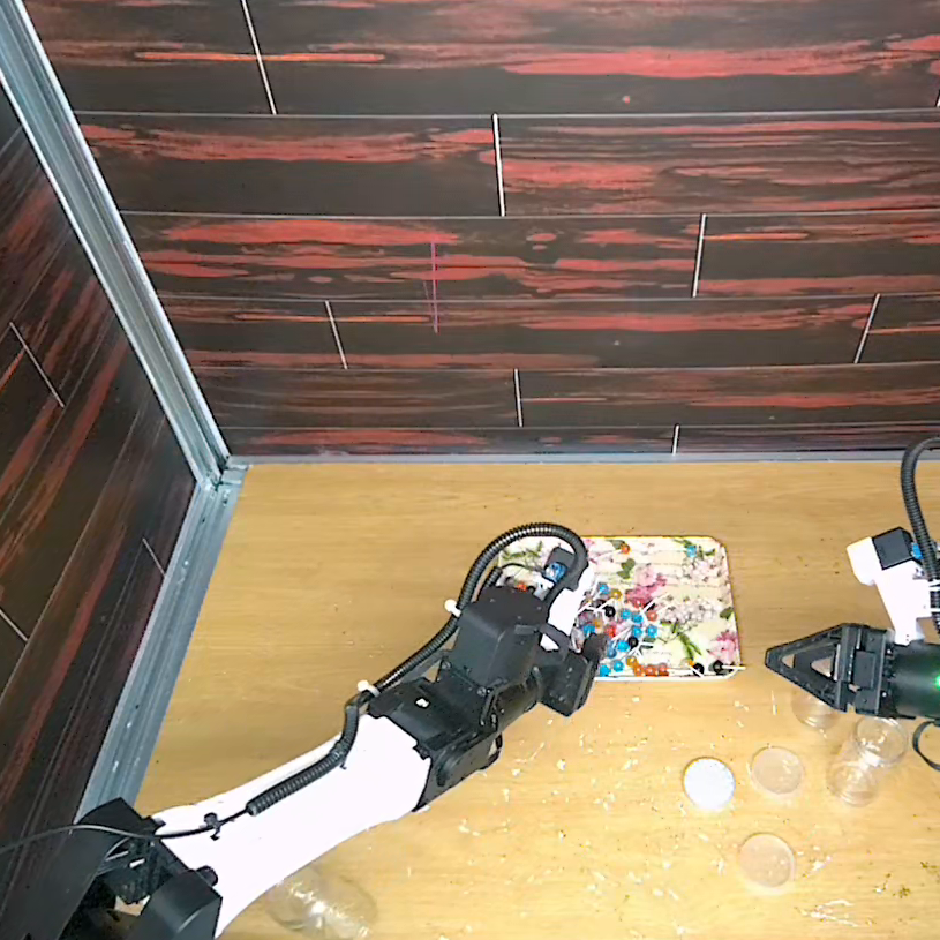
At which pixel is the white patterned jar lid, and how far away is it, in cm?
(709, 786), 90.7 cm
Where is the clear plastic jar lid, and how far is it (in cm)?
(776, 772), 92.6 cm
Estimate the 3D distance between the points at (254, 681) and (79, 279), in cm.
50.2
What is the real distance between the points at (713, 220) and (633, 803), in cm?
64.6
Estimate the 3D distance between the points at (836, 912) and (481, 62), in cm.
90.0
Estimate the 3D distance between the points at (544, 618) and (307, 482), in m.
0.68
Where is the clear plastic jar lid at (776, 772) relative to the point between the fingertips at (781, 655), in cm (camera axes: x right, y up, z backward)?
4.5, -15.6, -20.6
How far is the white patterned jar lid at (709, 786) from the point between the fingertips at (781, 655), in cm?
25.2
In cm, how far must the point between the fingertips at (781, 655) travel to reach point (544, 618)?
21.3
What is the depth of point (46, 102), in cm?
84.0
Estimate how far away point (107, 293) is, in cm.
99.8
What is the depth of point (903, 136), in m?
0.89
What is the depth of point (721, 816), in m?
0.90
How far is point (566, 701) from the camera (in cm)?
76.1
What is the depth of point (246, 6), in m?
0.79
